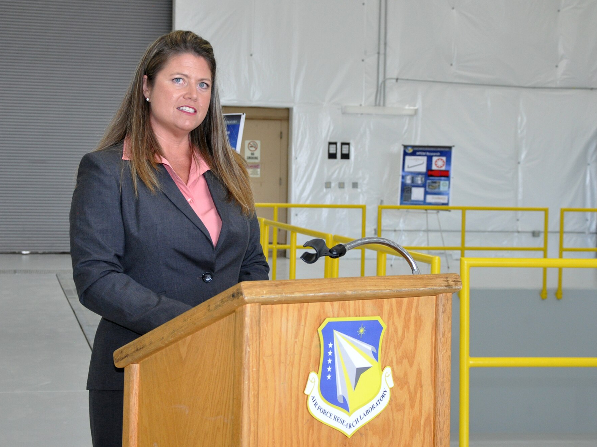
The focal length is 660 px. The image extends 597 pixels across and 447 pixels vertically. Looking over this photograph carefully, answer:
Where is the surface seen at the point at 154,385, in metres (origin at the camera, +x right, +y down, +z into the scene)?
(-0.28, 0.32, 1.28)

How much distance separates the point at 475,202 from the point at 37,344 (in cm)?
797

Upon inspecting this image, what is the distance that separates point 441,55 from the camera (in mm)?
11103

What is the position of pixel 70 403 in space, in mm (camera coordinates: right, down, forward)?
(-1365, 1078, 3920)

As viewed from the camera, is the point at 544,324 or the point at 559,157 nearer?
the point at 544,324

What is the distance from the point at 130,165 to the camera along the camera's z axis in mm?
1626

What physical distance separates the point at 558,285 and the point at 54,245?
7.71 meters

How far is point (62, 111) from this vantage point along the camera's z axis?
1066cm

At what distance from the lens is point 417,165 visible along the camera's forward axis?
418 inches

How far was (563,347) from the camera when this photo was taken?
26.3 feet

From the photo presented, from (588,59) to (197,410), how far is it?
39.3 ft

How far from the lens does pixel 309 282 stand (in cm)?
107

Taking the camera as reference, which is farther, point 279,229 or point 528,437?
point 279,229

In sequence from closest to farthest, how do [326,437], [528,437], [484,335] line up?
[326,437], [528,437], [484,335]

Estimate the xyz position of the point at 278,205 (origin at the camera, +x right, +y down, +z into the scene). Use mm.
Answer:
(-243, -210, 7805)

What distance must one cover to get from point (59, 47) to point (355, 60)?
4793 mm

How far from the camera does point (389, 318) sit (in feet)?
3.86

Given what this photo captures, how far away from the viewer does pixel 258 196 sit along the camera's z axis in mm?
10988

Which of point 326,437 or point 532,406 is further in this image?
point 532,406

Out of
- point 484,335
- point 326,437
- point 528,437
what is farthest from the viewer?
point 484,335

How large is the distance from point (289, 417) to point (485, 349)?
284 inches

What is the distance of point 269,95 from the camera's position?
10625 millimetres

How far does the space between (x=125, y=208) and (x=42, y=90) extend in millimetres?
9942
